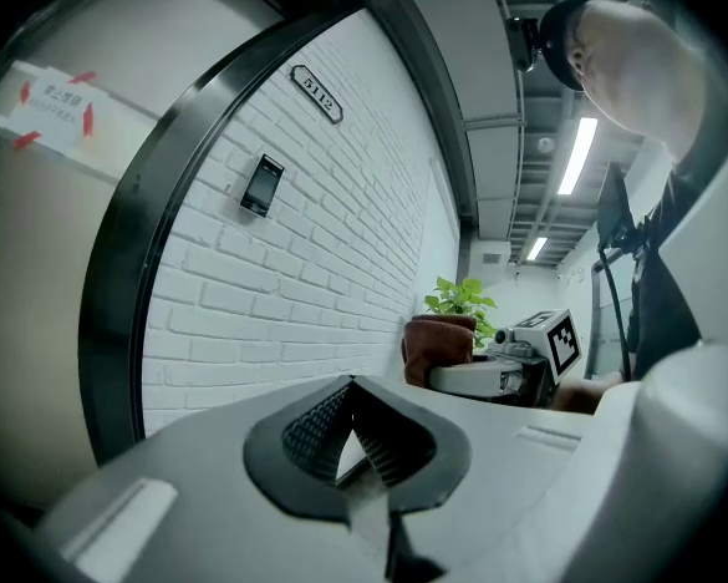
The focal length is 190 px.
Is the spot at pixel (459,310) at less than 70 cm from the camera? No
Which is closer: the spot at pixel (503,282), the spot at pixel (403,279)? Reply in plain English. Of the spot at pixel (503,282) and the spot at pixel (403,279), nearest the camera position is the spot at pixel (403,279).
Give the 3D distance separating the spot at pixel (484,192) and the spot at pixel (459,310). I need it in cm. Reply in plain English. The distance separating the spot at pixel (484,192) and the spot at pixel (459,310) is roughly 205 cm.
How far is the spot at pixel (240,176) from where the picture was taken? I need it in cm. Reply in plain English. The camera sees the spot at pixel (240,176) at a depth of 35 cm.
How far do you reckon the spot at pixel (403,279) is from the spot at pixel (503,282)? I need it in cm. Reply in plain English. The spot at pixel (403,279) and the spot at pixel (503,282) sit about 438 cm from each other.
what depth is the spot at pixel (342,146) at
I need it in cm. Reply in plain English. The depth at the spot at pixel (342,146) is 62 cm.
